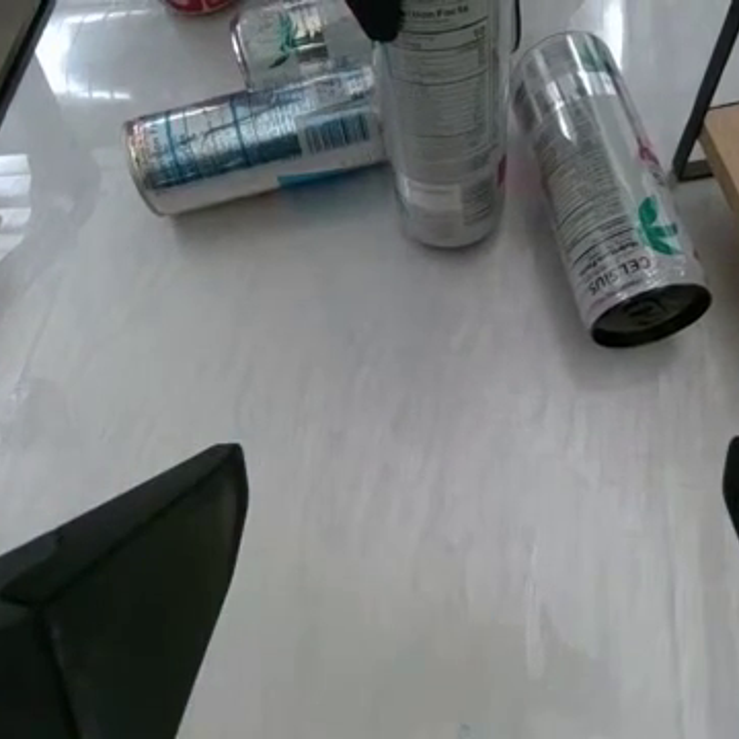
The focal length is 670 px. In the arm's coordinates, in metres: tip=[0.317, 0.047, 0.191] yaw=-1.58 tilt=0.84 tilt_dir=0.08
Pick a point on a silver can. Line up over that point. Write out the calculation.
Silver can: at (222, 150)
Where the gripper would land: (491, 622)
Gap right in the picture ≈ -0.126 m
Gap up in the picture ≈ 0.222 m
Picture right, in the arm's axes = (cos(yaw), sin(yaw)) = (cos(-1.58), sin(-1.58)) = (-0.009, -1.000)
Picture up, in the arm's axes = (-sin(yaw), cos(yaw)) = (1.000, -0.009)
Move = gap right × picture right + gap up × picture up = -0.126 × (-0.009, -1.000) + 0.222 × (1.000, -0.009) = (0.223, 0.124) m
Target = tip + move = (0.317, 0.047) + (0.223, 0.124) = (0.540, 0.171) m
Length of the move = √(0.223² + 0.124²) = 0.255 m
Lined up already (within 0.02 m)? 0.255 ≥ 0.02, so no
